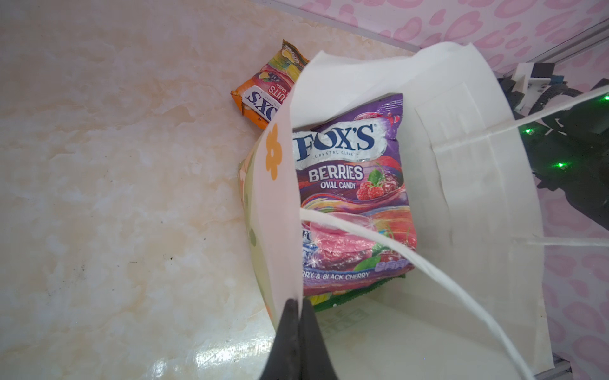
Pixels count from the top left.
<question>is point (48, 65) behind point (382, 122) depth-wise
(yes/no)</question>
<answer>yes</answer>
<question>Tell me how far into the scene point (175, 367) sits, measured from the camera. Report lengths in cm. Round it.</question>
<answer>It's roughly 27 centimetres from the lens.</answer>
<question>I need the actual distance from point (382, 122) to point (48, 65), not the on-screen one. Report lengths in cm. Round it.</question>
<answer>41 centimetres</answer>
